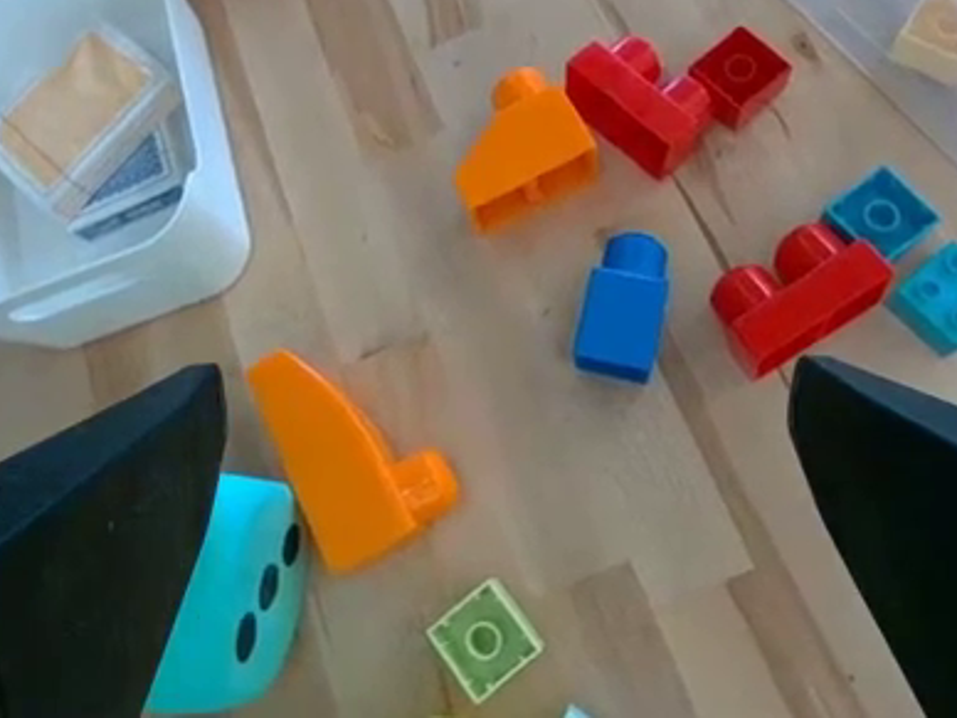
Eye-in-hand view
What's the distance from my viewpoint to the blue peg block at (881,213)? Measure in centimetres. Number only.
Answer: 32.7
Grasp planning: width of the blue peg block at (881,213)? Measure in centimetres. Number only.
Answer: 3.2
